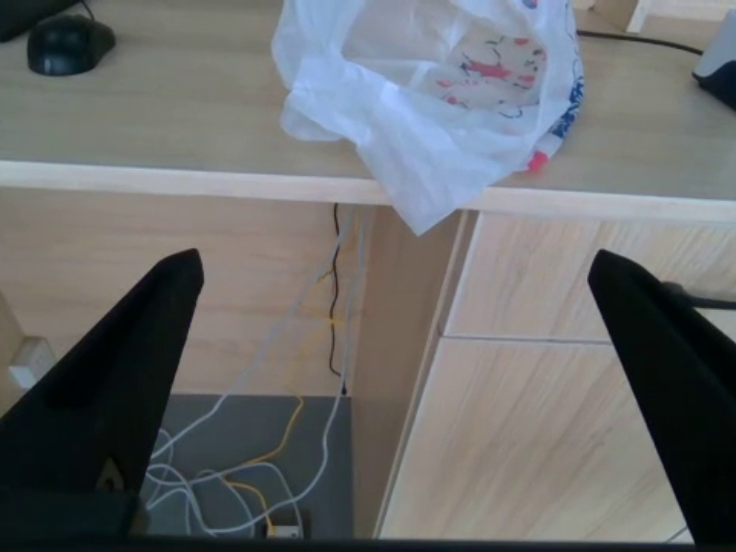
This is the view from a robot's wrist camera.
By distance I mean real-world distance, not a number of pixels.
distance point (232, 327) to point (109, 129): 71.3 cm
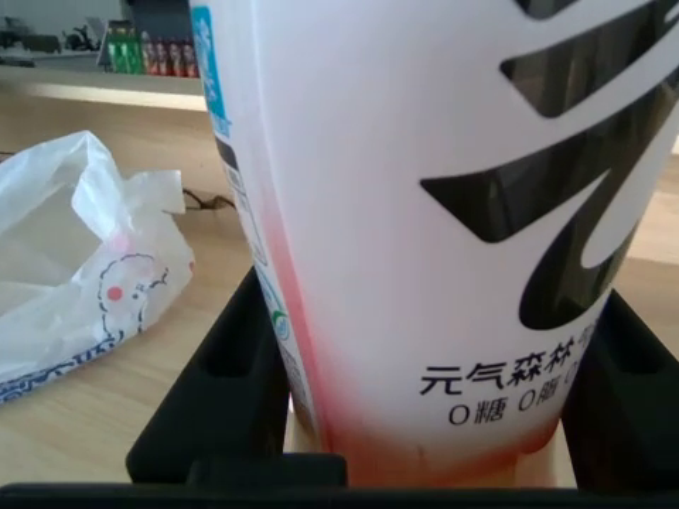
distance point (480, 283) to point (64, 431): 38.8 cm
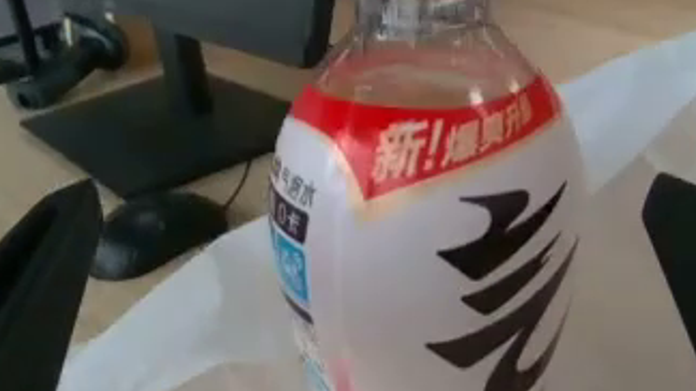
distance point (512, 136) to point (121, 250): 34.8 cm
